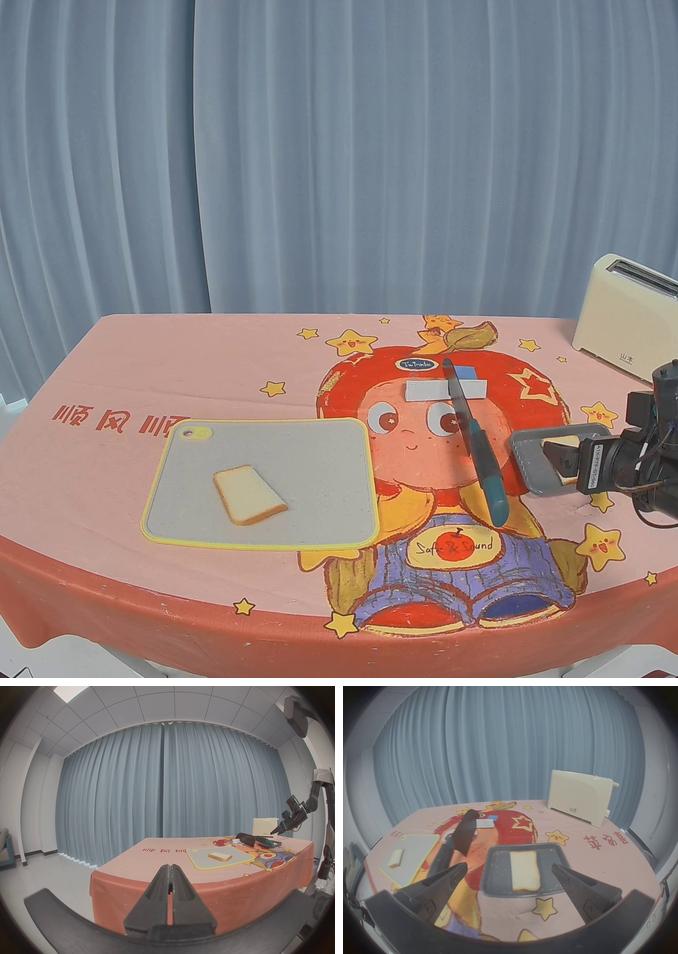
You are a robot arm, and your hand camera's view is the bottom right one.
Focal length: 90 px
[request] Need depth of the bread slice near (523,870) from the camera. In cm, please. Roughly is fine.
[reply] 14
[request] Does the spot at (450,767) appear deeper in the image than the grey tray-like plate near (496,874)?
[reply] yes
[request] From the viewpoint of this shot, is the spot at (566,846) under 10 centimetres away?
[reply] no
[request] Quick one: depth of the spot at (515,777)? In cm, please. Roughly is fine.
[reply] 84
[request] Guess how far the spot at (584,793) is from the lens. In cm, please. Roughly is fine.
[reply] 23
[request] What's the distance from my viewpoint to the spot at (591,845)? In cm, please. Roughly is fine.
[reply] 18
